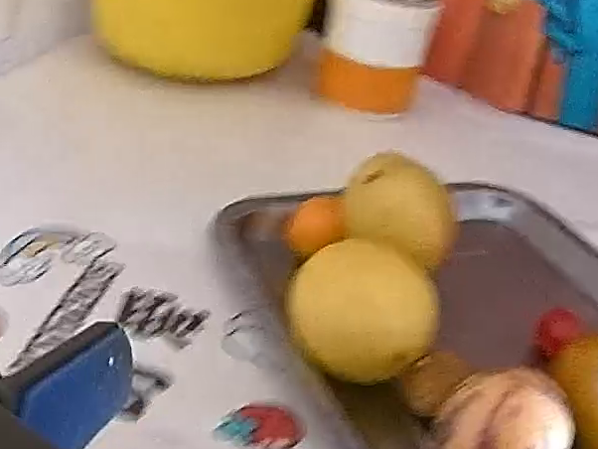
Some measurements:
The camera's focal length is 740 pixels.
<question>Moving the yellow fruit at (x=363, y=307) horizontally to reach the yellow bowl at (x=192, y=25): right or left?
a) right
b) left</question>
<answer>b</answer>
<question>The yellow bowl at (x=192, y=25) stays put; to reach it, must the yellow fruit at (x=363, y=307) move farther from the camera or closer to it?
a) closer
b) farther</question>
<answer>b</answer>
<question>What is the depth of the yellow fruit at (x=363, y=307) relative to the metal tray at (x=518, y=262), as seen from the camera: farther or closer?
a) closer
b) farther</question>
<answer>a</answer>
